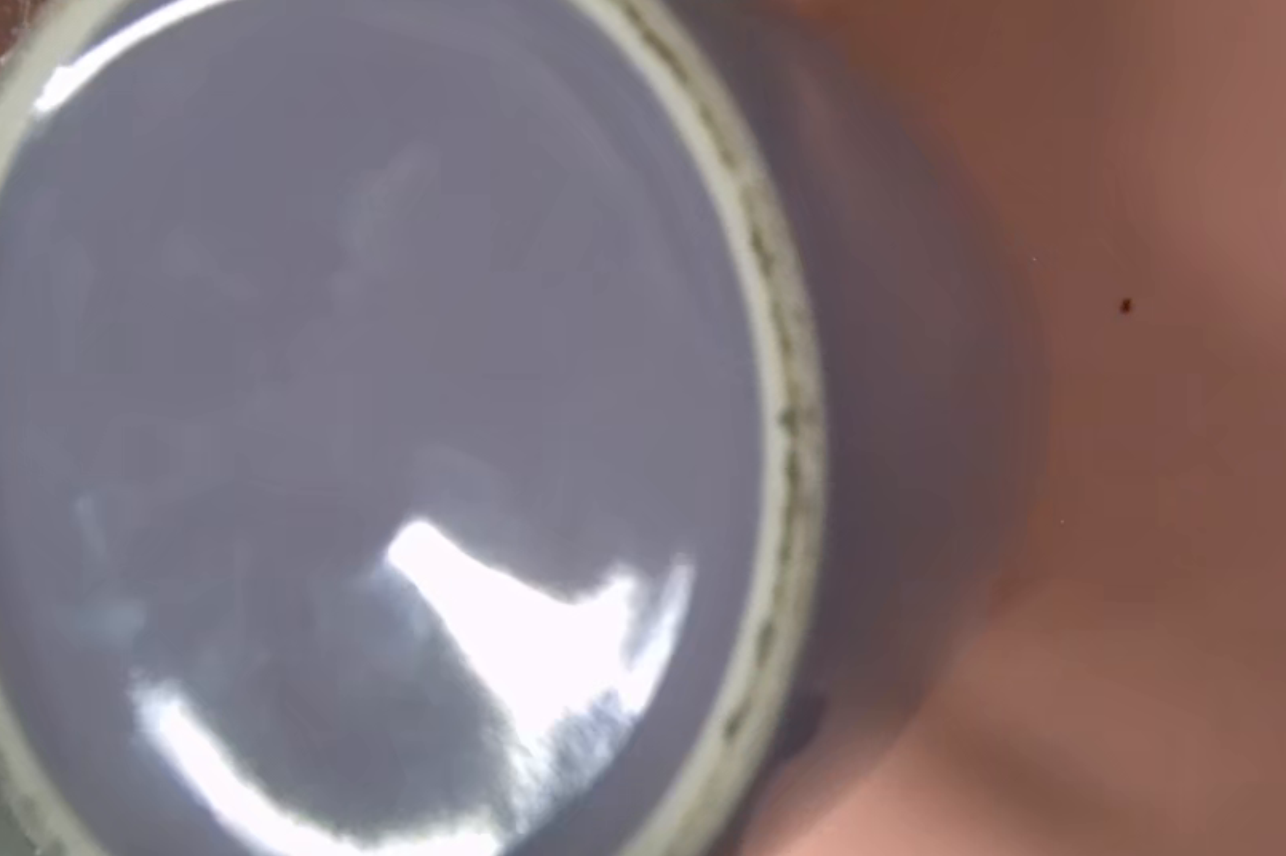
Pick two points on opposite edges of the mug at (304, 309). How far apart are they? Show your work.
Actual size: about 7.2 cm
Edges: (34, 22), (777, 814)
Size in the image = sqrt((777 - 34)^2 + (814 - 22)^2) = 1086 px
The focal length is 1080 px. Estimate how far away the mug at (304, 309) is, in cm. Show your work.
Distance = focal length * actual size / size in the image = 1080 * 7.2 / 1086 = 7.2 cm
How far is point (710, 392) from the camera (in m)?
0.06
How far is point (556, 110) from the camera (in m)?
0.07
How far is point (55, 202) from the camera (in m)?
0.08
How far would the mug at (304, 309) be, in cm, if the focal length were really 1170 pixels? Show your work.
Distance = focal length * actual size / size in the image = 1170 * 7.2 / 1086 = 7.8 cm
